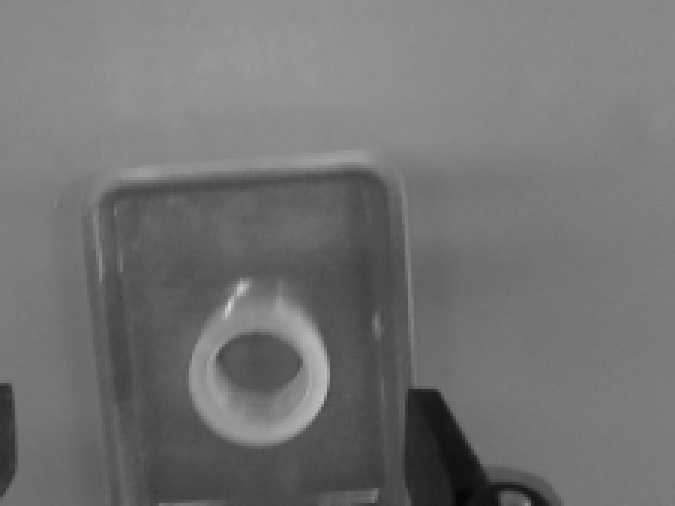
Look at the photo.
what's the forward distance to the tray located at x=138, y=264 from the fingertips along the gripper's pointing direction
16.1 inches

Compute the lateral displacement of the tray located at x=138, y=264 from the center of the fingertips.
left: 3.6 inches

